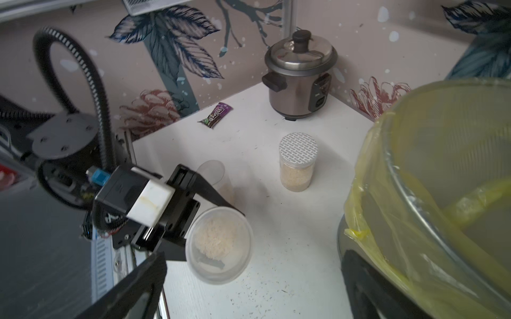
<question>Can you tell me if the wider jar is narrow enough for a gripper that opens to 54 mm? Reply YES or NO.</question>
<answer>NO</answer>
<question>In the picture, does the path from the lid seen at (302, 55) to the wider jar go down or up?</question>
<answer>down</answer>
